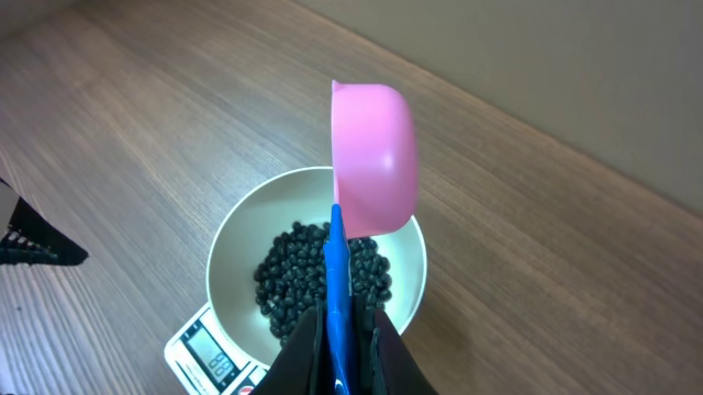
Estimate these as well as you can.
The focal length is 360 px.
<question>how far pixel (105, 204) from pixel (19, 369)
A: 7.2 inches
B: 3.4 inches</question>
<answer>A</answer>
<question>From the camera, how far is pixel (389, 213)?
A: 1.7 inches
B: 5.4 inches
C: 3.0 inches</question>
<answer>B</answer>
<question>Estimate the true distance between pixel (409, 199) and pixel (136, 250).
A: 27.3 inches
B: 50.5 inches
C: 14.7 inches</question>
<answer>C</answer>
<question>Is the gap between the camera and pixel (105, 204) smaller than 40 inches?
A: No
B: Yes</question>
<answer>B</answer>
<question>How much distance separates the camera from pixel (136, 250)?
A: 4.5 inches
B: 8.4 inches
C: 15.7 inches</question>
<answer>C</answer>
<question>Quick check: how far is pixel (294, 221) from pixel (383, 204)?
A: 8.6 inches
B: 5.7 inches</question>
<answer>A</answer>
